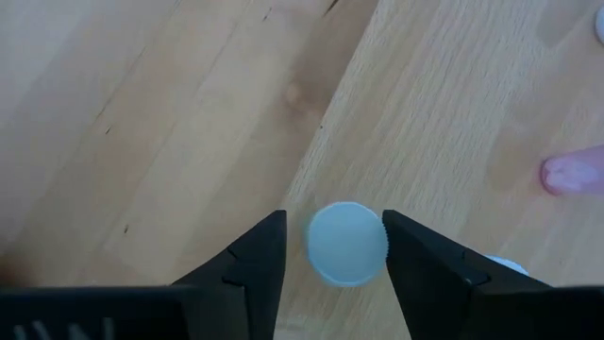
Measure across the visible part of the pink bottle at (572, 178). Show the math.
True size ~ 2.1 cm
Endpoints: (571, 152), (573, 193)
Size in the image = sqrt((573 - 571)**2 + (193 - 152)**2) = 41 px
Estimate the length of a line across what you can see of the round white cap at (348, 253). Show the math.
True size ~ 2.6 cm
Endpoints: (348, 201), (348, 286)
Size in the image = 286 - 201 = 85 px
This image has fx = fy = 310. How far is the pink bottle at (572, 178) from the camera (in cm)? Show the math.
Depth = focal length * true size / size in the image = 310 * 2.1 / 41 = 15.9 cm
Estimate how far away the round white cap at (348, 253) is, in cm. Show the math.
Depth = focal length * true size / size in the image = 310 * 2.6 / 85 = 9.5 cm
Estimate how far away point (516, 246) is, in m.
0.167
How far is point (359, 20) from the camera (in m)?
0.226
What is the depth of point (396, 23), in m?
0.178
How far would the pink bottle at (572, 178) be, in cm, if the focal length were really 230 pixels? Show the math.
Depth = focal length * true size / size in the image = 230 * 2.1 / 41 = 11.8 cm
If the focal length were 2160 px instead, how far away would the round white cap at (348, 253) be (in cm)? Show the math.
Depth = focal length * true size / size in the image = 2160 * 2.6 / 85 = 66.1 cm
